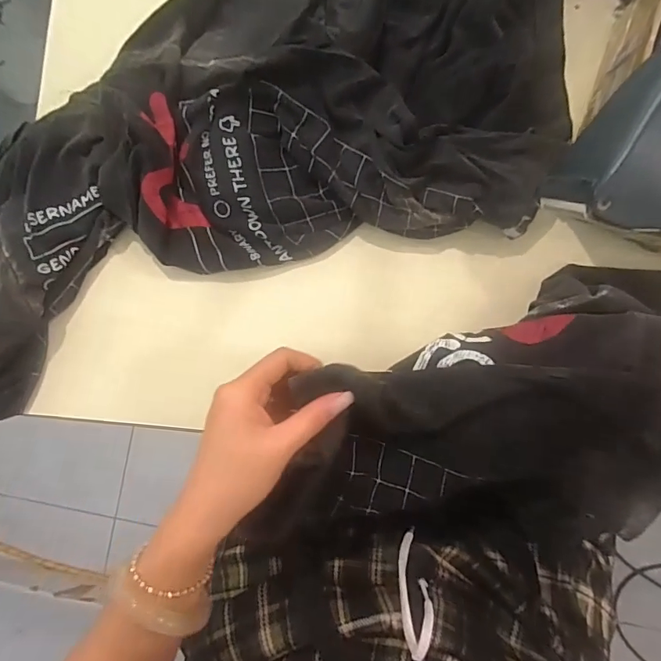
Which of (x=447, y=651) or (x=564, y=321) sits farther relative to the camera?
(x=564, y=321)

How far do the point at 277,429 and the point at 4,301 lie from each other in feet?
1.014

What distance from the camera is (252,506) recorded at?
28.5 centimetres

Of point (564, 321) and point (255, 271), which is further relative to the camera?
point (255, 271)

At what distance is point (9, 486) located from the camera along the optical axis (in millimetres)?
1189

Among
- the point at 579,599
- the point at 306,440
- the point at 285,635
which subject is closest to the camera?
the point at 306,440

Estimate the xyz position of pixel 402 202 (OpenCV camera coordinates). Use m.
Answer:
(0.062, -0.112, 0.406)

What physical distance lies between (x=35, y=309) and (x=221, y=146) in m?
0.227

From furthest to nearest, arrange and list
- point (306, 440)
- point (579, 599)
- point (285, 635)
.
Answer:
1. point (579, 599)
2. point (285, 635)
3. point (306, 440)

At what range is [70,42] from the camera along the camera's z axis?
485 millimetres

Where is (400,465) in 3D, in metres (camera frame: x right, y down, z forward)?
(0.058, 0.113, 0.384)

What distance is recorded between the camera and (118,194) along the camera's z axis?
0.412 meters

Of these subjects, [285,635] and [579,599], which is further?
[579,599]

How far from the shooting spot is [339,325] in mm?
449

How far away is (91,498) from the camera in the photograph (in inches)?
50.20

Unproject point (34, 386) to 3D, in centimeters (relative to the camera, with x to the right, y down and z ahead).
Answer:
(-29.0, 5.5, 44.0)

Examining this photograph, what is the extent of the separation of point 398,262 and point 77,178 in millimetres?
316

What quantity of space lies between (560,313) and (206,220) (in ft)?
1.041

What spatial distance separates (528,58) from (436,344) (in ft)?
0.945

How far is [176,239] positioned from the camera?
426 millimetres

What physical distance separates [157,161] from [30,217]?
0.133 m

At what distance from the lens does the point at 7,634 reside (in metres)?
1.047

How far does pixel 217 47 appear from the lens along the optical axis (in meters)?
0.427
